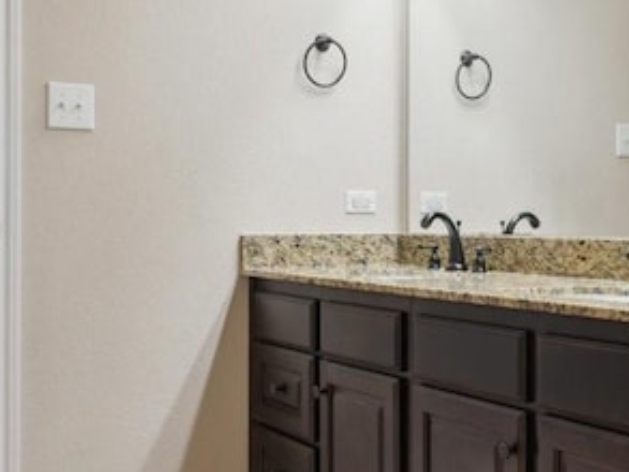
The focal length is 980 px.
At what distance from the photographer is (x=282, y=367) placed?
268 cm

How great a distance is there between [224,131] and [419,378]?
1043 mm

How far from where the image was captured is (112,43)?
2.65 meters

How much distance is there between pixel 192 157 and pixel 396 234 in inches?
28.6

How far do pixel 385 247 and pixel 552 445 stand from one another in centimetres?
139

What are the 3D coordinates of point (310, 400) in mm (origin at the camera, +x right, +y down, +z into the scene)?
(-11, 426, 2547)

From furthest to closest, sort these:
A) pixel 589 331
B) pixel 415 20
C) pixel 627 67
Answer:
pixel 415 20 → pixel 627 67 → pixel 589 331

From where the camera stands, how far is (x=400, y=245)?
3.11m

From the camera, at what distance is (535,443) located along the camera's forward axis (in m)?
1.79

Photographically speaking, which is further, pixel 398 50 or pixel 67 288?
pixel 398 50

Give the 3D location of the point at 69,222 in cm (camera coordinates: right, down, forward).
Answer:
(-65, -4, 259)

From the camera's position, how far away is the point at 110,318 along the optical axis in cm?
266

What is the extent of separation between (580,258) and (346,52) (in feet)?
3.31

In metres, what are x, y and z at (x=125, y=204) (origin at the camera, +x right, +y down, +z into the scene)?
(-0.51, -0.09, 2.67)

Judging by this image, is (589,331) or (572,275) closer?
(589,331)

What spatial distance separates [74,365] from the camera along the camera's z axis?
2614 mm

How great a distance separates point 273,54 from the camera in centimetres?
290

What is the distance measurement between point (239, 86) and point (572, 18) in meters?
0.95

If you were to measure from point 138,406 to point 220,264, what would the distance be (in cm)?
45

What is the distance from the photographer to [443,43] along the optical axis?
299 cm

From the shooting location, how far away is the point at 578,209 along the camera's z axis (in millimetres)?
2532

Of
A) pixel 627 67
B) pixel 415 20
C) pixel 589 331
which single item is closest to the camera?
pixel 589 331

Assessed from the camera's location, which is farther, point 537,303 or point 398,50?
point 398,50
